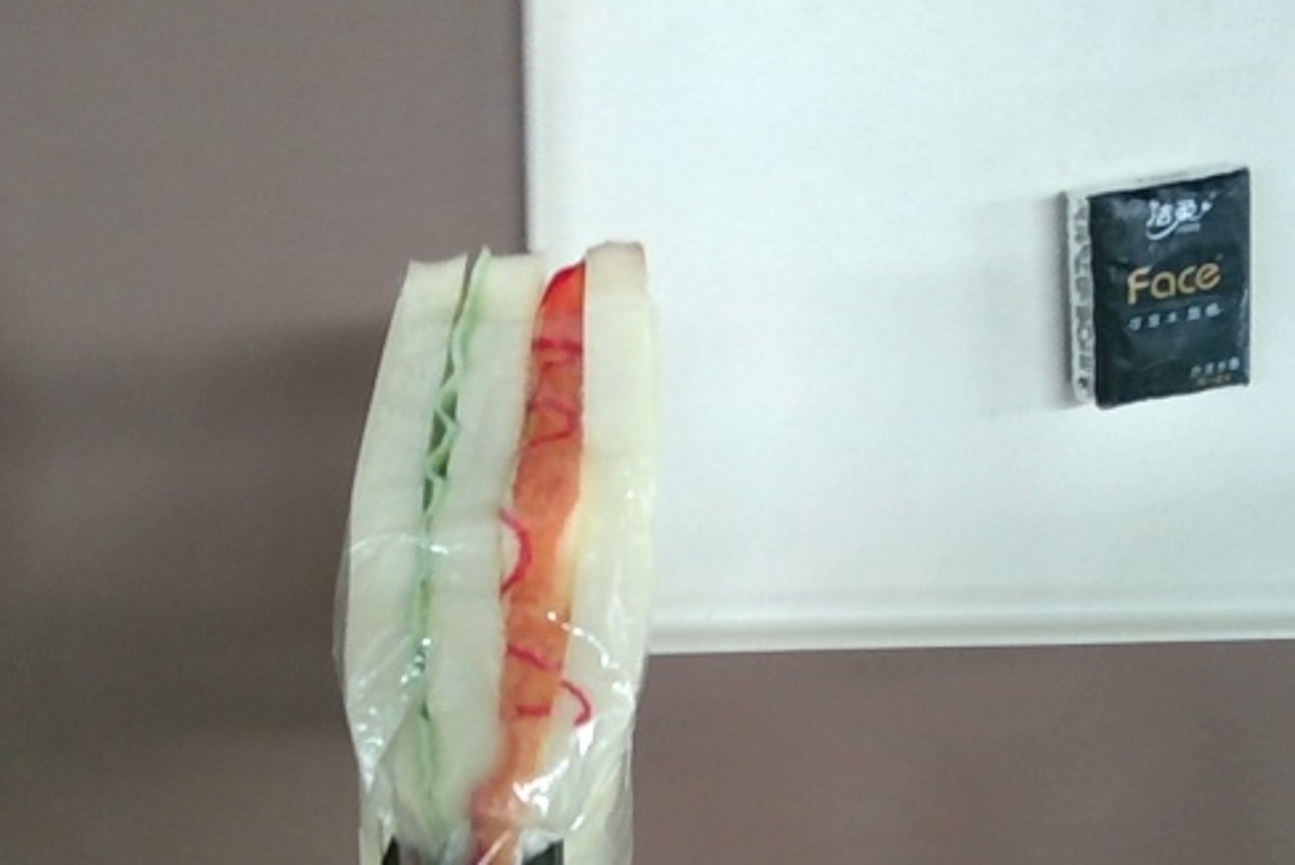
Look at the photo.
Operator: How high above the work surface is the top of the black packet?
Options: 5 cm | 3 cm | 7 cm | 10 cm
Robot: 3 cm
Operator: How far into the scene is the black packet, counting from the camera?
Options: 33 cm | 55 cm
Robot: 33 cm
